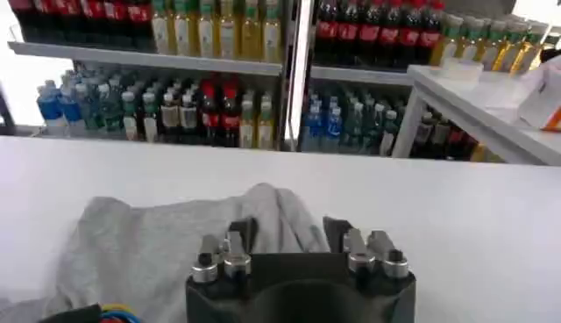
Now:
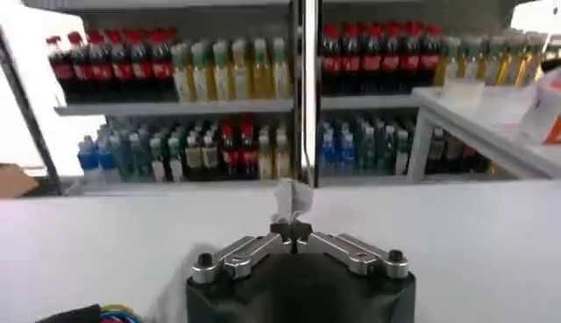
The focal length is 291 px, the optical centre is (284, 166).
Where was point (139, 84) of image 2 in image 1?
[112, 26]
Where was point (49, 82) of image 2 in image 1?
out of view
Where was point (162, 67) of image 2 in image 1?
[139, 9]
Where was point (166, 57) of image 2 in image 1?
[144, 0]
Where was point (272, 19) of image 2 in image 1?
out of view
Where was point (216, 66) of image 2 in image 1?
[201, 16]
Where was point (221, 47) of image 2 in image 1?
out of view
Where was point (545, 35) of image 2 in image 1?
[546, 26]
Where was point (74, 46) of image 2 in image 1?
out of view
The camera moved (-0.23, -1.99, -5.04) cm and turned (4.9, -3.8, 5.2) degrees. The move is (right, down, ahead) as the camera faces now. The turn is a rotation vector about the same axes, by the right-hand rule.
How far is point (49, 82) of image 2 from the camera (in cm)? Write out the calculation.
Same point in image 1: out of view, so can't triangulate
Depth by eye ≈ 164.8 cm
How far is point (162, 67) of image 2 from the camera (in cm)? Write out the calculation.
Same point in image 1: (139, 9)
Lens distortion: small
Without the rotation = (139, 9) rotated by (-4.9, 3.8, -5.2) degrees = (156, 56)
Parallax in y = 56 - 67 = -11 px
Pixels from centre = 56 - 166 = -110 px
Depth = (focal length * move down - pixels from centre * move ahead) / parallax = (291 * (-1.99) - (-110) * (-5.04)) / (-11) = (-579.09 - 554.4) / (-11) = -1133.49 / (-11) = 103.0 cm
